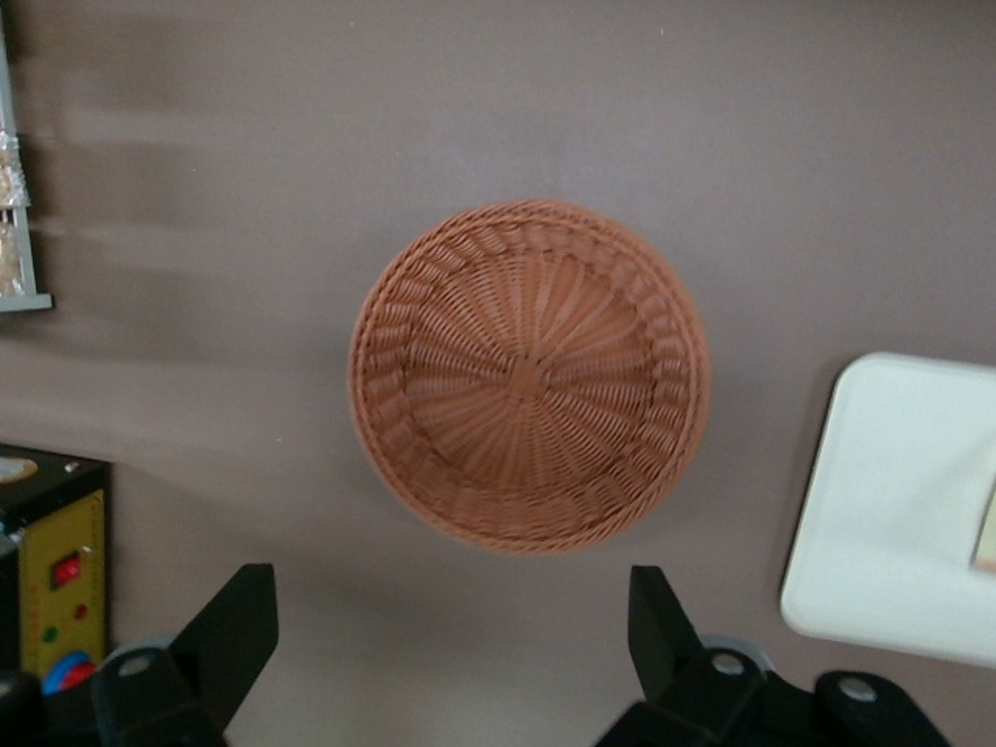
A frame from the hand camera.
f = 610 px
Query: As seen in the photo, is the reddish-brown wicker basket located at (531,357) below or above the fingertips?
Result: Above
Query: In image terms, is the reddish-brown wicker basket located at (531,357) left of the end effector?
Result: No
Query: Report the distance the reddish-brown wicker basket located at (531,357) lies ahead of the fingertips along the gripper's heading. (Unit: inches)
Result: 14.9
